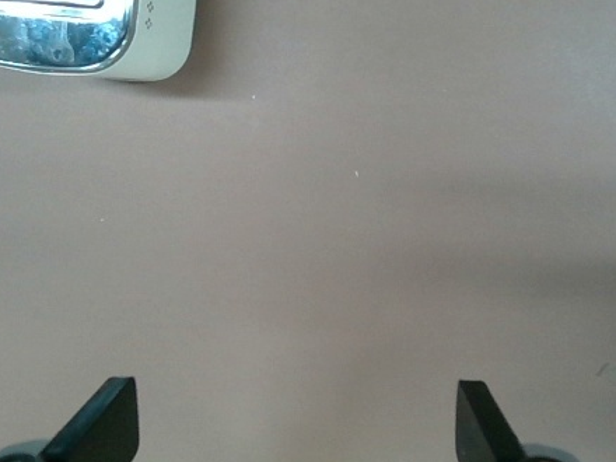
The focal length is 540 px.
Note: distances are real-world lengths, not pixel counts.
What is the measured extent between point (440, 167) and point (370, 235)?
10.7 centimetres

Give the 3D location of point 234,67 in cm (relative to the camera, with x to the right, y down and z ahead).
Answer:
(-7.8, -17.4, 57.5)

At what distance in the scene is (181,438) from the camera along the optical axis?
0.68m

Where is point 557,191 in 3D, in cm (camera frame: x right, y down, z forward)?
(27.2, -4.3, 57.6)

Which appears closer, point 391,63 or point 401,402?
point 391,63

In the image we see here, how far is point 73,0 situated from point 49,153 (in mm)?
250

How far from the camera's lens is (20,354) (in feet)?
2.20

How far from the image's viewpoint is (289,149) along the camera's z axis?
59.0 cm

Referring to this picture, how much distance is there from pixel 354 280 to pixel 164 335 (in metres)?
0.23

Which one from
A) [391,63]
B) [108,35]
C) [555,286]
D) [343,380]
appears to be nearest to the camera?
[108,35]

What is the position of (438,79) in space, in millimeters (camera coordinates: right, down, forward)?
(138, -160, 560)

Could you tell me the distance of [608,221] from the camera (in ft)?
1.90

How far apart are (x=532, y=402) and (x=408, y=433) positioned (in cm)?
15.1

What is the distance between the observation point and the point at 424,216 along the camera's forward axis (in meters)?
0.59

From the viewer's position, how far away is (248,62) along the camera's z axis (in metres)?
0.57

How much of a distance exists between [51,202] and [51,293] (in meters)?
0.11

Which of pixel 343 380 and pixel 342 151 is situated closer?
pixel 342 151

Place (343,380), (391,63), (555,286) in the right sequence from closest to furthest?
(391,63)
(555,286)
(343,380)

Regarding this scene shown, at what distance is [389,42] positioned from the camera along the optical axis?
1.825 feet

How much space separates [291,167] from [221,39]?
15.4 cm

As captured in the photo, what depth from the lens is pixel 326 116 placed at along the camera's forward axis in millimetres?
579

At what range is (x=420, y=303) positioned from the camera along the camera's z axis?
0.62 meters
